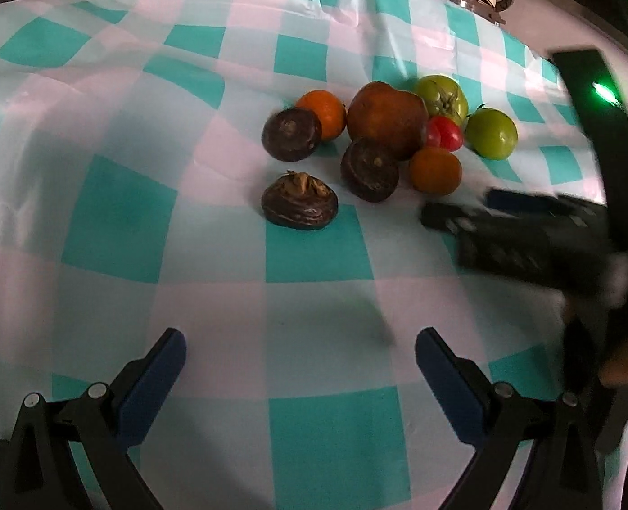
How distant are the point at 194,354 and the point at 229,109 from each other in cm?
14.9

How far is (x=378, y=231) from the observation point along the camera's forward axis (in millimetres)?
167

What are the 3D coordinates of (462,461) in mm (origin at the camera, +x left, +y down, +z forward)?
(-71, 97, 90)

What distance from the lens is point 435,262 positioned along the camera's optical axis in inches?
6.23

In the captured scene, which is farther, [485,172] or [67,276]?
[485,172]

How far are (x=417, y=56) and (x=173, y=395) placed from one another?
383 millimetres

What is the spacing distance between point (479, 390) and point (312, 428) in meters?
0.068

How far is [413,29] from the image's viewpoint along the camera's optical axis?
234 millimetres

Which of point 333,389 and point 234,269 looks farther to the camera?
point 234,269

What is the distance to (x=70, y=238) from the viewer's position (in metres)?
0.094

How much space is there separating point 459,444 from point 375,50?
0.358m

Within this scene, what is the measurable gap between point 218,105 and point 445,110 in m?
0.220

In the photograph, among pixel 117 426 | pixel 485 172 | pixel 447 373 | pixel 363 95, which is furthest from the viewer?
pixel 485 172

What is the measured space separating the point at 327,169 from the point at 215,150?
0.270 feet

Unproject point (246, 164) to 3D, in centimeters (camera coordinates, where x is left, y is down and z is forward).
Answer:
(4.6, -6.2, 18.0)

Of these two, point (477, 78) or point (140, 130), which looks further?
point (477, 78)

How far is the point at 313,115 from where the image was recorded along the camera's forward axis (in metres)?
0.184

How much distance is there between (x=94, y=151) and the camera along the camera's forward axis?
9.5 cm

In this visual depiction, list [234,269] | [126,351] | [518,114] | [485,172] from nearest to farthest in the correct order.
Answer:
[126,351] → [234,269] → [485,172] → [518,114]

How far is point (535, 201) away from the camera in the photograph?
15.1 centimetres

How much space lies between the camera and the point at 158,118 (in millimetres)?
119

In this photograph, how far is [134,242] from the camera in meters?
0.124

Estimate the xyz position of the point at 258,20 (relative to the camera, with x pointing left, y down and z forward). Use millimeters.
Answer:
(56, -249, 212)
